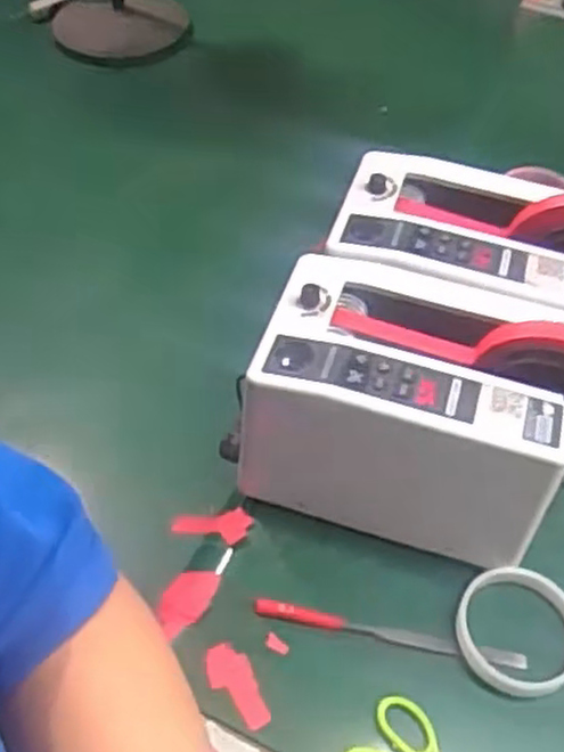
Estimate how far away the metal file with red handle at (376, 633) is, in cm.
56.5
